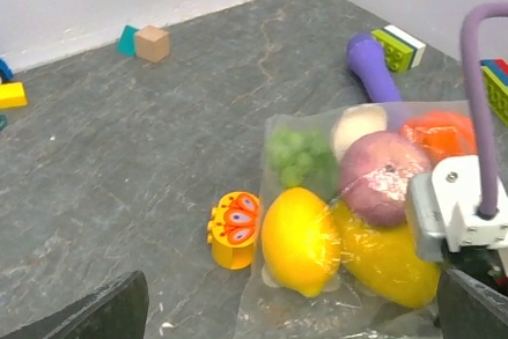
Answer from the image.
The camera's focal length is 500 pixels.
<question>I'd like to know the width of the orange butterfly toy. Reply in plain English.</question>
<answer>The orange butterfly toy is approximately 41 mm in width.</answer>
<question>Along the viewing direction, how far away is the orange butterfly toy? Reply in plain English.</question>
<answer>Measured from the camera, the orange butterfly toy is 421 mm away.</answer>
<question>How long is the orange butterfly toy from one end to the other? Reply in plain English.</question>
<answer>The true length of the orange butterfly toy, not its pixel size, is 68 mm.</answer>
